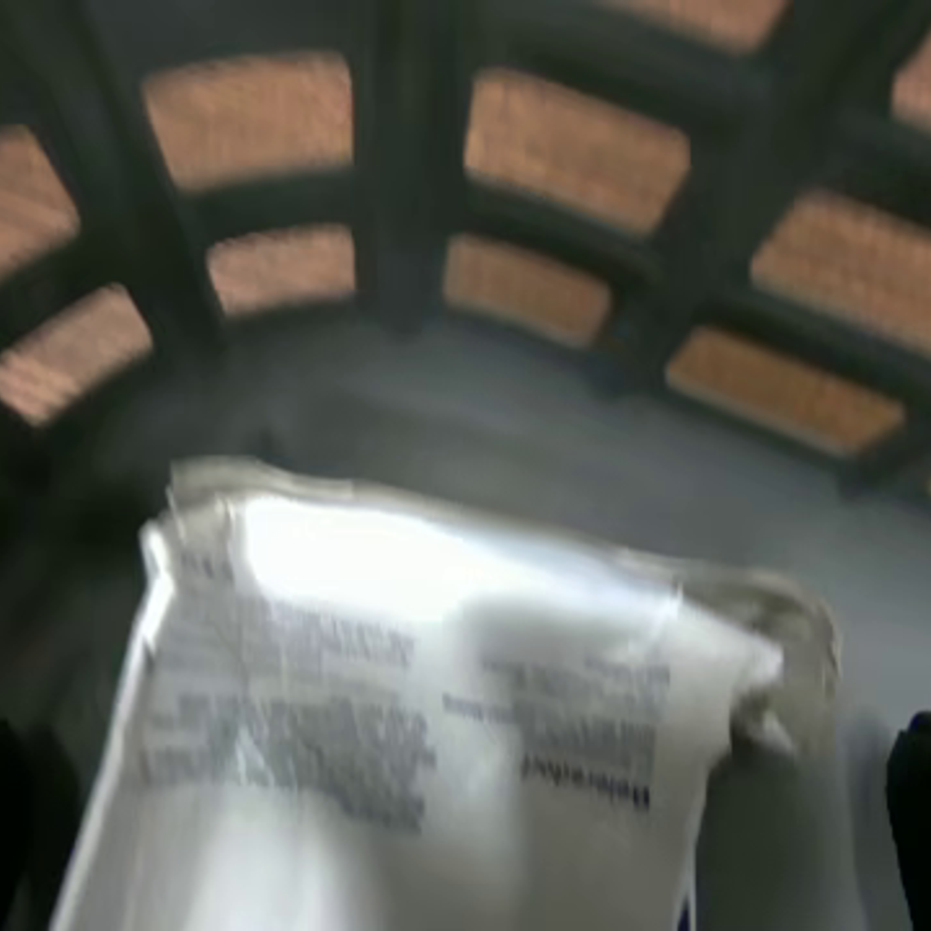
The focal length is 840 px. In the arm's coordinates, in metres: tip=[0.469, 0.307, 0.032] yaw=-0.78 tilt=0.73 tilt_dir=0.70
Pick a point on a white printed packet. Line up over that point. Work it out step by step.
White printed packet: at (534, 709)
Where the gripper would land: (457, 764)
Offset right in the image ≈ 0.009 m
Offset up in the image ≈ 0.006 m
Image right, in the arm's axes = (cos(yaw), sin(yaw)) = (cos(-0.78), sin(-0.78)) = (0.711, -0.703)
Image up, in the arm's axes = (-sin(yaw), cos(yaw)) = (0.703, 0.711)
Move = offset right * image right + offset up * image up = 0.009 * (0.711, -0.703) + 0.006 * (0.703, 0.711) = (0.011, -0.002) m
Target = tip + move = (0.469, 0.307) + (0.011, -0.002) = (0.480, 0.305) m
Distance to move = sqrt(0.011^2 + (-0.002)^2) = 0.011 m
Already lined up (within 0.02 m)? 0.011 < 0.02, so yes
